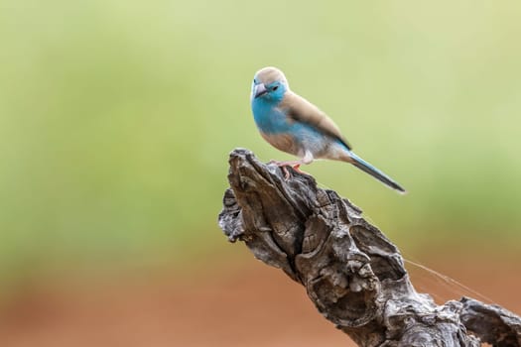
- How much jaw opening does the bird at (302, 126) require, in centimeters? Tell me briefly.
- Roughly 4.5 cm.
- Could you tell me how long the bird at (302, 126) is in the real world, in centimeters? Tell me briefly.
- Best guess, 12.0 cm.
